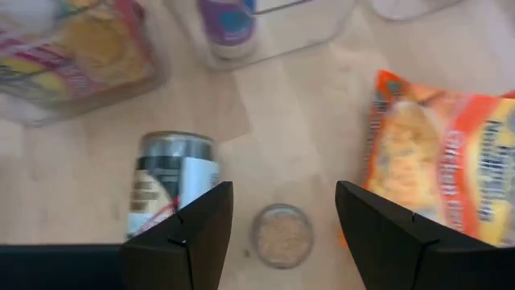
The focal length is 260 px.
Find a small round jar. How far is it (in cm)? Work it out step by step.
Location: (282, 234)
Edges: (281, 203), (281, 268)
Apparent size = 268 − 203 = 65 px
Physical size ≈ 4.9 cm
Depth = focal length × physical size ÷ apparent size = 260 × 4.9 ÷ 65 = 19.6 cm
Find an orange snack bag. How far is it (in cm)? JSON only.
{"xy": [442, 162], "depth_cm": 17.3}
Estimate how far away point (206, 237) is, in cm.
7.0
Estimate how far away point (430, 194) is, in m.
0.172
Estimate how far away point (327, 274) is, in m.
0.195
